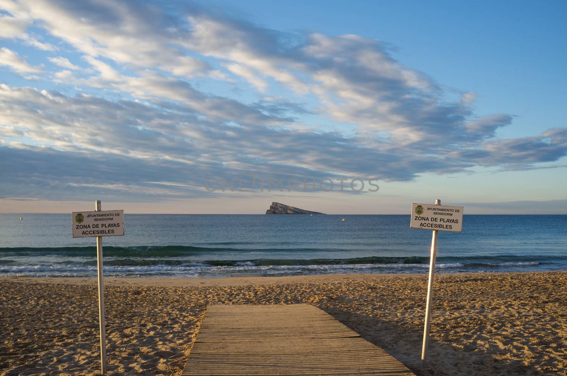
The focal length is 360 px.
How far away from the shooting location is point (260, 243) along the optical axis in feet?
127

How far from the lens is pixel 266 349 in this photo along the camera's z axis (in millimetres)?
5029

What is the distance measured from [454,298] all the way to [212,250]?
83.0 ft

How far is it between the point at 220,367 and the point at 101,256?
210 cm

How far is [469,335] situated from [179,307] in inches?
269

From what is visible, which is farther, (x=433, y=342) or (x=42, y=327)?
(x=42, y=327)

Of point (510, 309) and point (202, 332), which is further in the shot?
point (510, 309)

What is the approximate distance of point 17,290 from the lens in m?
12.2

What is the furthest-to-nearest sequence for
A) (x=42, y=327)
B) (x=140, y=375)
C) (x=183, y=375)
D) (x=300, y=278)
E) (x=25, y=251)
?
(x=25, y=251) > (x=300, y=278) > (x=42, y=327) > (x=140, y=375) > (x=183, y=375)

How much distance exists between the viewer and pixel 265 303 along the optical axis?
10.1 meters

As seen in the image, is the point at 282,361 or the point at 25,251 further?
the point at 25,251

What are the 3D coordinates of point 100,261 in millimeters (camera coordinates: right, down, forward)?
(-2310, 930, 4669)

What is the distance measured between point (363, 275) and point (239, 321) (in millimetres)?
12215

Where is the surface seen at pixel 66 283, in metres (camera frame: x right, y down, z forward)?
(-8.69, 3.85, 14.86)

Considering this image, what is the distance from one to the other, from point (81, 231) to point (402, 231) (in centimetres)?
5802

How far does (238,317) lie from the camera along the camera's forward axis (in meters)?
6.87

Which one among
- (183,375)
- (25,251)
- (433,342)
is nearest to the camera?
(183,375)

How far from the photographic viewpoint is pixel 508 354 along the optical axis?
5742 mm

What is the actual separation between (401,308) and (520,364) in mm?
3814

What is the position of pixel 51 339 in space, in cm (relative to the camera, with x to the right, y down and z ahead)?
(-420, 276, 674)

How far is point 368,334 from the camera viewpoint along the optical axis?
275 inches

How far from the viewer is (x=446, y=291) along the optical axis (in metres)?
11.7

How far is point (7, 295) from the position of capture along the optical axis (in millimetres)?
11140
